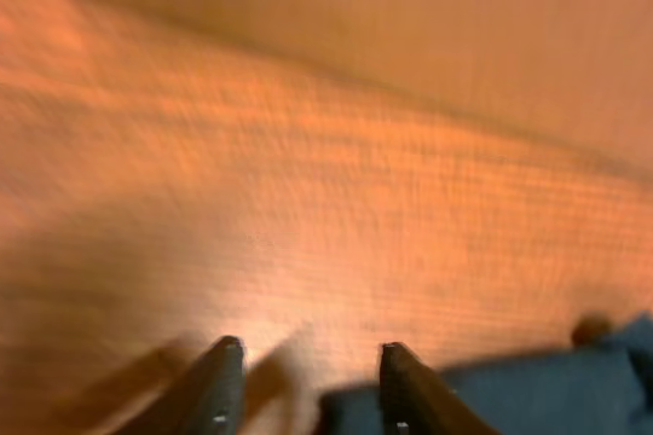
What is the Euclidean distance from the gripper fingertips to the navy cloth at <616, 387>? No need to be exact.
~0.16 m
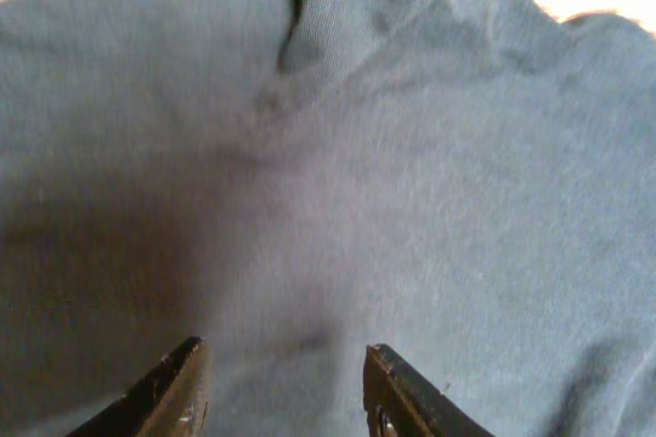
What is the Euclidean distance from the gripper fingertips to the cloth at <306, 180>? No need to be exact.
~0.05 m
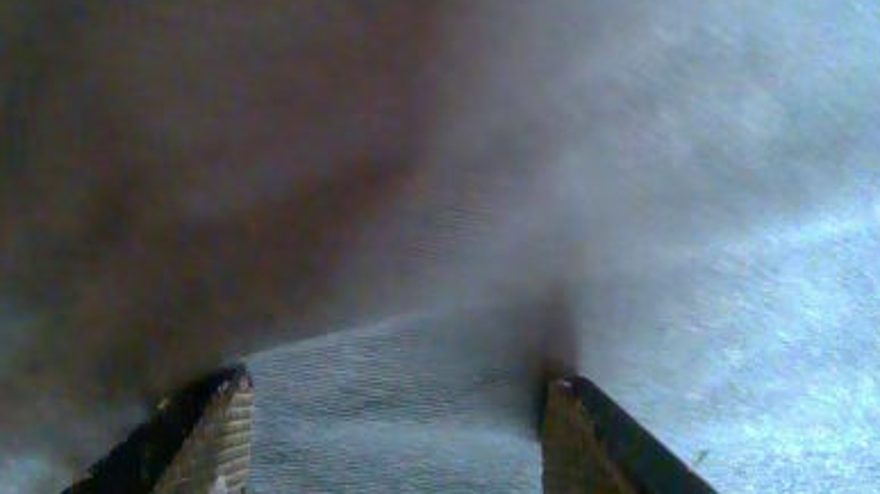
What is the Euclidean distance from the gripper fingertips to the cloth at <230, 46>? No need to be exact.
~0.05 m
